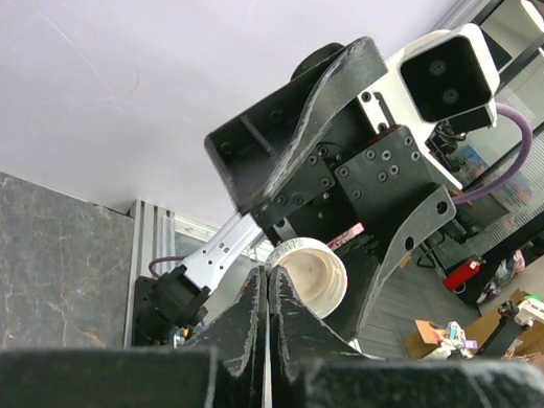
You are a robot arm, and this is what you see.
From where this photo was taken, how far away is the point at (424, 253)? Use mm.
3964 mm
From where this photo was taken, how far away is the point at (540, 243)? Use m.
3.64 m
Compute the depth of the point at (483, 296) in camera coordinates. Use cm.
375 cm
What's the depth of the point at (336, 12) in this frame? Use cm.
71 cm
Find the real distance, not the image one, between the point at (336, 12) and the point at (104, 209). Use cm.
57 cm
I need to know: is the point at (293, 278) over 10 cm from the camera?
yes
